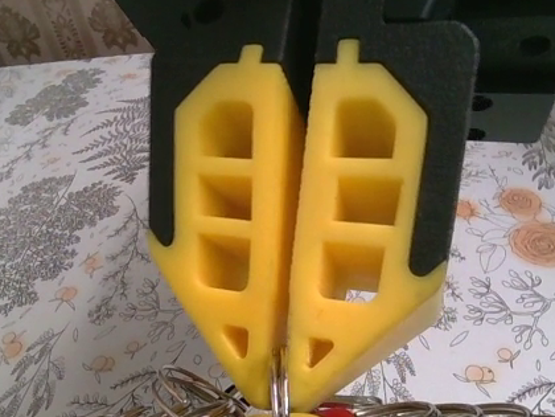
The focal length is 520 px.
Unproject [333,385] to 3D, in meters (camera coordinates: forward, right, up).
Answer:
(0.090, 0.010, -0.032)

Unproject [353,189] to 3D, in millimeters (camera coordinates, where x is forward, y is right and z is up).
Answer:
(90, 13, 3)

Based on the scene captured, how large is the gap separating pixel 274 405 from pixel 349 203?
0.038 m

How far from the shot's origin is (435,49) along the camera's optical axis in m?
0.083

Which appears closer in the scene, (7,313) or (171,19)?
(171,19)

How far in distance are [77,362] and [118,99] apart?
0.335 metres

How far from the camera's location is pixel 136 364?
0.924 feet

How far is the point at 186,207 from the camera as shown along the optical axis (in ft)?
0.317

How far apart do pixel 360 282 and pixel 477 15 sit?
0.191 feet

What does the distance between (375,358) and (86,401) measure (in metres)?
0.225

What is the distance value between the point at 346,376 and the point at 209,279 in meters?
0.032

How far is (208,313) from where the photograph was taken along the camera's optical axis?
0.311 ft

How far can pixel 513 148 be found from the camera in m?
0.392

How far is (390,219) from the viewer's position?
95mm

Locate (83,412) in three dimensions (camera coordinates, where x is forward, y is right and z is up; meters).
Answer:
(0.262, -0.102, -0.107)

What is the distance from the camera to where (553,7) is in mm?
101

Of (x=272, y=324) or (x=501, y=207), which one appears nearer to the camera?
(x=272, y=324)

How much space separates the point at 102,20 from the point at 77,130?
0.238 meters

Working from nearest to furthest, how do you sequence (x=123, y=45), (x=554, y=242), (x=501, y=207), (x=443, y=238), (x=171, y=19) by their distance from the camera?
(x=443, y=238)
(x=171, y=19)
(x=554, y=242)
(x=501, y=207)
(x=123, y=45)

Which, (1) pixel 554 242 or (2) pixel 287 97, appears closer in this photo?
(2) pixel 287 97

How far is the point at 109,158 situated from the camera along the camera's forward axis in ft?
1.509

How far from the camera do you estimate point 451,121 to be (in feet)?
0.270

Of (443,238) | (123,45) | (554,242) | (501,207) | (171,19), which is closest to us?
(443,238)
